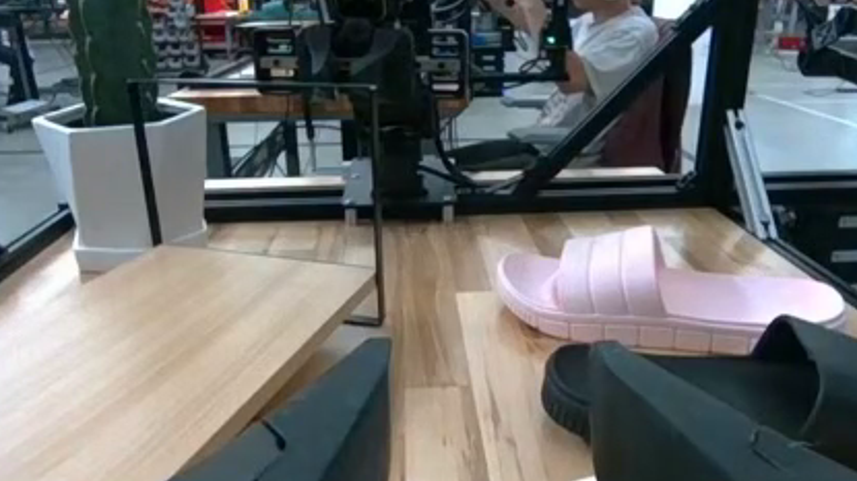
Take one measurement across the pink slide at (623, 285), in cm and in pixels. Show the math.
Physical size ~ 26.8 cm
Endpoints: (499, 273), (842, 307)
Size in the image = sqrt((842 - 499)**2 + (307 - 273)**2) = 345 px
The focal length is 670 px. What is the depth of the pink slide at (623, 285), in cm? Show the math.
Distance from the camera = focal length * physical size / size in the image = 670 * 26.8 / 345 = 52.0 cm
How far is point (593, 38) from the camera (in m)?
1.819
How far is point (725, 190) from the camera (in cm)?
76.8
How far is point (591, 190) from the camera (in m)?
0.796
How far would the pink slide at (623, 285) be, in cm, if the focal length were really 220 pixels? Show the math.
Distance from the camera = focal length * physical size / size in the image = 220 * 26.8 / 345 = 17.1 cm
